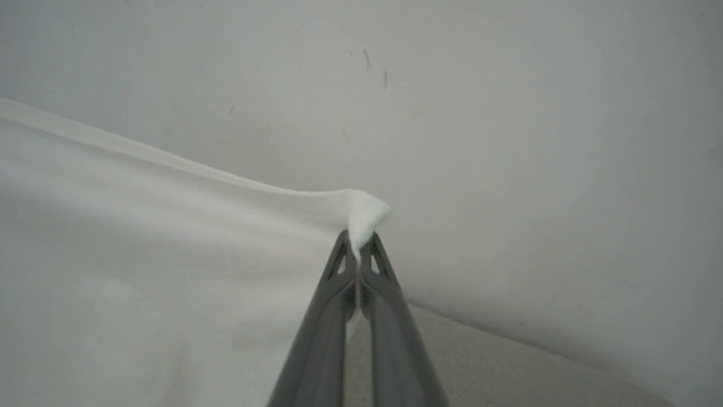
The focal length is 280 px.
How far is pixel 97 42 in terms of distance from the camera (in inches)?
11.78

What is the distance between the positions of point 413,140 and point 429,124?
0.021m

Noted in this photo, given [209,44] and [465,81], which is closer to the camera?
[465,81]

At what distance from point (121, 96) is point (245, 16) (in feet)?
0.764

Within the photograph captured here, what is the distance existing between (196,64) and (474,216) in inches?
12.88

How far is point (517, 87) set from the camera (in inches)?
8.07

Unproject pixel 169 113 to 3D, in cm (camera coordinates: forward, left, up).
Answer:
(33.5, 23.1, 11.1)

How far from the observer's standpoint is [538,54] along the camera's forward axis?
7.40 inches

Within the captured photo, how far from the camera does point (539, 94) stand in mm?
203

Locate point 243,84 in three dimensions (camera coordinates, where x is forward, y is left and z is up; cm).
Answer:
(27.7, 11.6, 12.0)

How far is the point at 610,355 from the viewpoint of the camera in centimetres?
36.5

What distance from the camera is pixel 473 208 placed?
0.939 feet

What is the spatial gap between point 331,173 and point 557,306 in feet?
1.052

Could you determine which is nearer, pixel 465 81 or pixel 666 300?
pixel 465 81

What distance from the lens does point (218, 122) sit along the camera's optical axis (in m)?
0.321

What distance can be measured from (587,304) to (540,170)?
0.204 meters

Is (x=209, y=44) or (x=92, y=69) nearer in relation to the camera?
(x=209, y=44)

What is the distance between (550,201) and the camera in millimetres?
254

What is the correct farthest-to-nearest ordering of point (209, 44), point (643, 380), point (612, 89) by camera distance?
1. point (643, 380)
2. point (209, 44)
3. point (612, 89)

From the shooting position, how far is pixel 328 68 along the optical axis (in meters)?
0.240

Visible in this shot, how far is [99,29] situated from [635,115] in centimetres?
50.8

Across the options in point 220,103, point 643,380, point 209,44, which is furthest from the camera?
point 643,380

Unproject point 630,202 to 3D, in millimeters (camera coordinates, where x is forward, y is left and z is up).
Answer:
(231, -234, 2)
